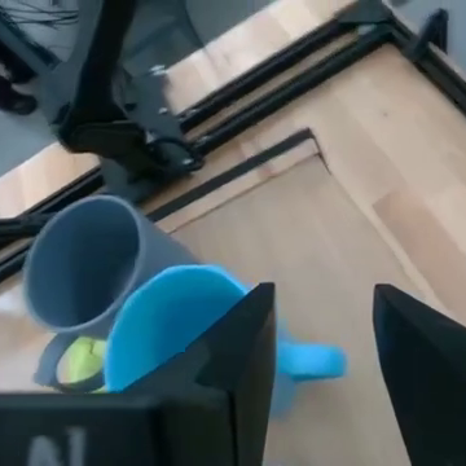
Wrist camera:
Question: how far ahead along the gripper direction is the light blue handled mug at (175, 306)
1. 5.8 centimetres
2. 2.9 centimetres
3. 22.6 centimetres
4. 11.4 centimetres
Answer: 4. 11.4 centimetres

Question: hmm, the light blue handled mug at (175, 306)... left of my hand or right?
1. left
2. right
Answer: 1. left

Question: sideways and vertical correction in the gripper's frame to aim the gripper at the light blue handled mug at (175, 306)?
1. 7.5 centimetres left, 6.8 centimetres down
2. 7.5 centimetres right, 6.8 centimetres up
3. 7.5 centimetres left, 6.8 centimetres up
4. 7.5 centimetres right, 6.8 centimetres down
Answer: 1. 7.5 centimetres left, 6.8 centimetres down

